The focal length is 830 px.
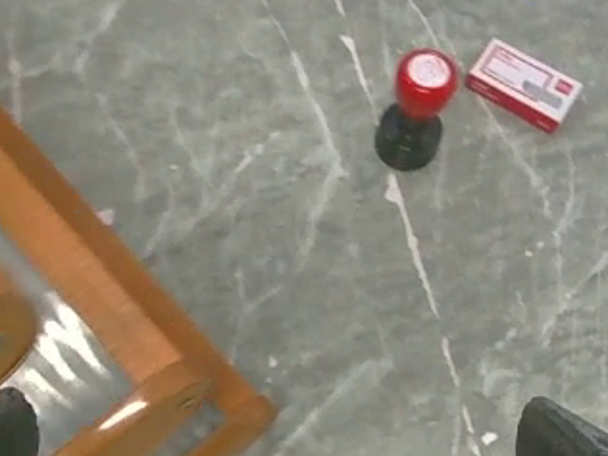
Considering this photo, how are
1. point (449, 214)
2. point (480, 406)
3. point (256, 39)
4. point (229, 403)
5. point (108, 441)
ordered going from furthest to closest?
point (256, 39) > point (449, 214) > point (480, 406) > point (229, 403) > point (108, 441)

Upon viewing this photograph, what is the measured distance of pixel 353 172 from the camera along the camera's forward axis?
531 millimetres

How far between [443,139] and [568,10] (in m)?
0.152

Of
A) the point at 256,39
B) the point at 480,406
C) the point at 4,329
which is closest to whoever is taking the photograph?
the point at 4,329

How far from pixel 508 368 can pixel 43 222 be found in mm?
281

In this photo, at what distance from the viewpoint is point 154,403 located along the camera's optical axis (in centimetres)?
28.2

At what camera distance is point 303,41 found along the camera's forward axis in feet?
1.895

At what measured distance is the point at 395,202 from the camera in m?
0.523

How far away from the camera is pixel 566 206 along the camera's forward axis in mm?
531

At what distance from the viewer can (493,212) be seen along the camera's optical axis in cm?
52.5

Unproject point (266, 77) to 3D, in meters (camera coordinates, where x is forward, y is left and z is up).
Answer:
(0.560, 0.024, 0.098)

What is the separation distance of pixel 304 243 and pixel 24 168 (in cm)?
17.0

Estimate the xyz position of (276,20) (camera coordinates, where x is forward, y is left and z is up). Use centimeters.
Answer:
(58.4, 1.9, 14.1)

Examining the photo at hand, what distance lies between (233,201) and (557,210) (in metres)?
0.204

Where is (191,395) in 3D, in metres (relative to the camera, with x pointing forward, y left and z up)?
(0.296, 0.040, -0.061)

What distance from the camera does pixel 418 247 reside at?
50.9cm

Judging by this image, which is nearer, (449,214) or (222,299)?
(222,299)

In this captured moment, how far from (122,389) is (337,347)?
20.6 cm

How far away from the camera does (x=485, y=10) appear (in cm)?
60.3

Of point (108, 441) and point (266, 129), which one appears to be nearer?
point (108, 441)

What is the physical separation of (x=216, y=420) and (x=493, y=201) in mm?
225

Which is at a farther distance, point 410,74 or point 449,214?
point 449,214

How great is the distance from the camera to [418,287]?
49.6cm
